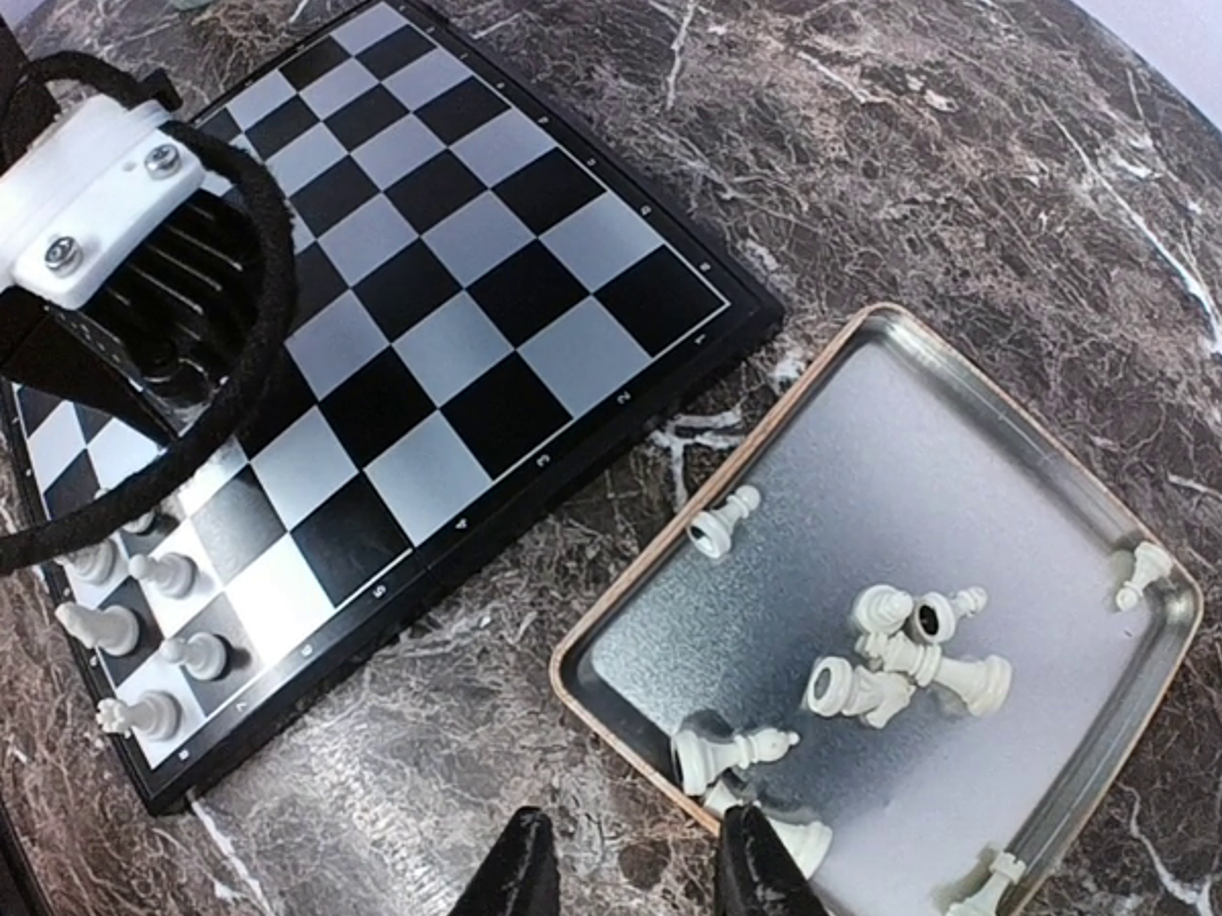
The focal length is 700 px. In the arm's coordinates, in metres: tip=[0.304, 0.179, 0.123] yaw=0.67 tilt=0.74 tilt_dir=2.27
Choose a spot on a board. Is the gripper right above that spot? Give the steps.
Board: at (511, 302)
Where the gripper would land: (646, 765)
Error right in the image ≈ -0.045 m
Error up in the image ≈ 0.146 m
Image right, in the arm's axes = (cos(yaw), sin(yaw)) = (cos(0.67), sin(0.67)) = (0.784, 0.621)
Image up, in the arm's axes = (-sin(yaw), cos(yaw)) = (-0.621, 0.784)
Move = error right × image right + error up × image up = -0.045 × (0.784, 0.621) + 0.146 × (-0.621, 0.784) = (-0.126, 0.087) m
New position = tip + move = (0.304, 0.179) + (-0.126, 0.087) = (0.178, 0.266) m
Length of the move = √((-0.126)² + 0.087²) = 0.153 m
Lined up (within 0.02 m)? 0.153 ≥ 0.02, so no
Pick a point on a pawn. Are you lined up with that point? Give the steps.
Pawn: at (200, 653)
Where the gripper would land: (646, 765)
Error right in the image ≈ -0.143 m
Error up in the image ≈ 0.025 m
Image right, in the arm's axes = (cos(yaw), sin(yaw)) = (cos(0.67), sin(0.67)) = (0.784, 0.621)
Image up, in the arm's axes = (-sin(yaw), cos(yaw)) = (-0.621, 0.784)
Move = error right × image right + error up × image up = -0.143 × (0.784, 0.621) + 0.025 × (-0.621, 0.784) = (-0.128, -0.069) m
New position = tip + move = (0.304, 0.179) + (-0.128, -0.069) = (0.176, 0.110) m
Length of the move = √((-0.128)² + (-0.069)²) = 0.145 m
Lined up (within 0.02 m)? 0.145 ≥ 0.02, so no
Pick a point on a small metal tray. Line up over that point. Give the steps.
Small metal tray: at (900, 472)
Where the gripper would land: (646, 765)
Error right in the image ≈ 0.085 m
Error up in the image ≈ 0.090 m
Image right, in the arm's axes = (cos(yaw), sin(yaw)) = (cos(0.67), sin(0.67)) = (0.784, 0.621)
Image up, in the arm's axes = (-sin(yaw), cos(yaw)) = (-0.621, 0.784)
Move = error right × image right + error up × image up = 0.085 × (0.784, 0.621) + 0.090 × (-0.621, 0.784) = (0.011, 0.123) m
New position = tip + move = (0.304, 0.179) + (0.011, 0.123) = (0.315, 0.302) m
Length of the move = √(0.011² + 0.123²) = 0.123 m
Already lined up (within 0.02 m)? 0.123 ≥ 0.02, so no
